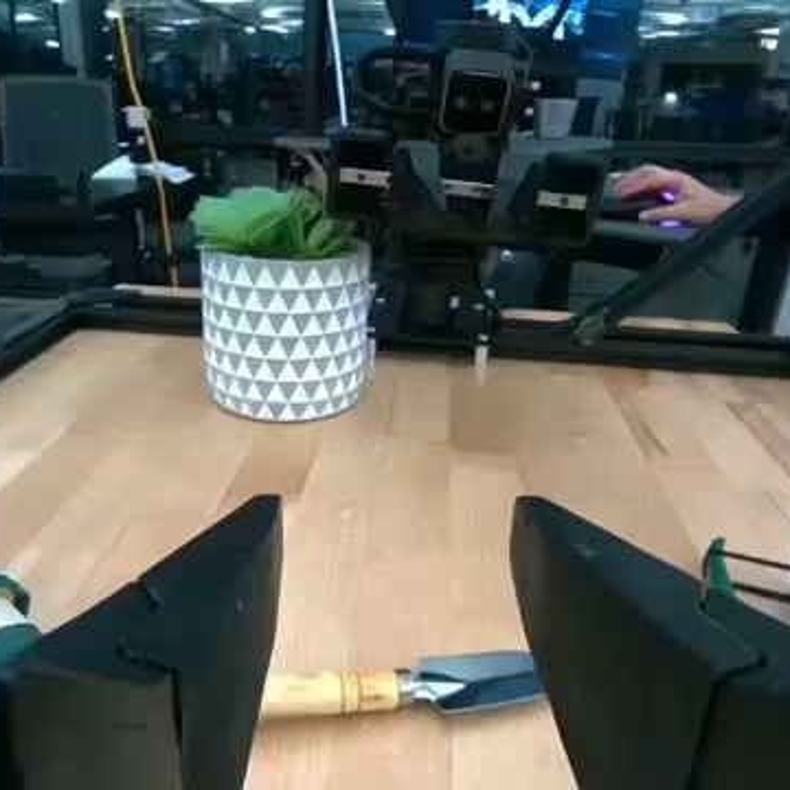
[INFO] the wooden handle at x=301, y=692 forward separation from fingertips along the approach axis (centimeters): 13.6
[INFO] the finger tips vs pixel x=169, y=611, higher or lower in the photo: higher
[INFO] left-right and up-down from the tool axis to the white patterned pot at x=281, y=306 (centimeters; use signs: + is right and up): (-4.6, -5.5)
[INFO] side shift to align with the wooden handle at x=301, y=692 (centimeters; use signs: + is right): -2.2
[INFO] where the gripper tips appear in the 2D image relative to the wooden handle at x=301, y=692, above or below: above
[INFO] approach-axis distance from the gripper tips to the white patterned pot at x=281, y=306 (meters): 0.412
